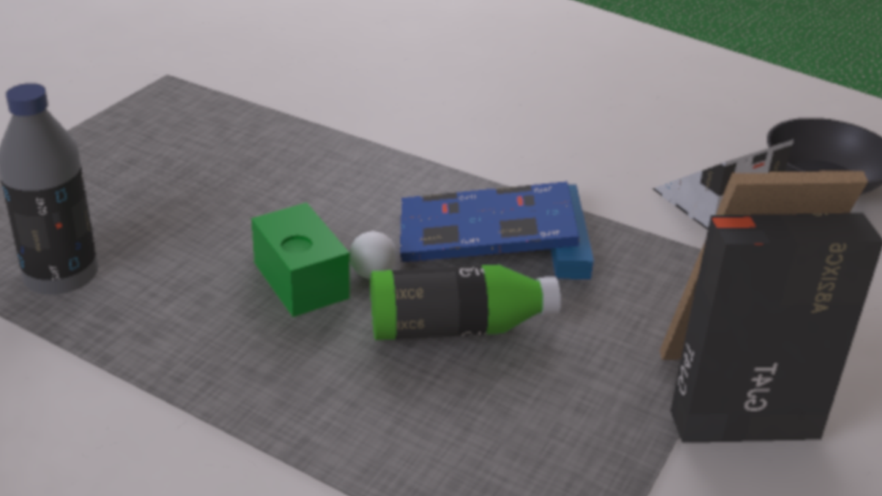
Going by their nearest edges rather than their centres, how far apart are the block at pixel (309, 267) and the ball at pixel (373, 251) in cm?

1.2 centimetres

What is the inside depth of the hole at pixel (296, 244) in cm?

0.5 centimetres

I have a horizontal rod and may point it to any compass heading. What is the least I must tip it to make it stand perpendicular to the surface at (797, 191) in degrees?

16 deg

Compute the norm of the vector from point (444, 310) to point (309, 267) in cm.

11.4 centimetres

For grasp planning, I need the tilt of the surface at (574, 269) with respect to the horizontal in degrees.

89 deg

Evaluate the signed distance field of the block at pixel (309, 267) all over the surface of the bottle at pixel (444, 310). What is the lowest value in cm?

2.2 centimetres

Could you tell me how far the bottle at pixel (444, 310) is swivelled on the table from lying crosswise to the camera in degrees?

8 deg

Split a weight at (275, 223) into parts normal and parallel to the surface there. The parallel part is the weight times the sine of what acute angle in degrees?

0 deg

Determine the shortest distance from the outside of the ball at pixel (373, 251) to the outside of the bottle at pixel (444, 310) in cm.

2.8 centimetres

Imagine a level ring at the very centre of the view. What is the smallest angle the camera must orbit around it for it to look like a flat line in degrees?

36 deg

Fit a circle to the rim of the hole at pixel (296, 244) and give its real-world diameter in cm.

2.6 centimetres

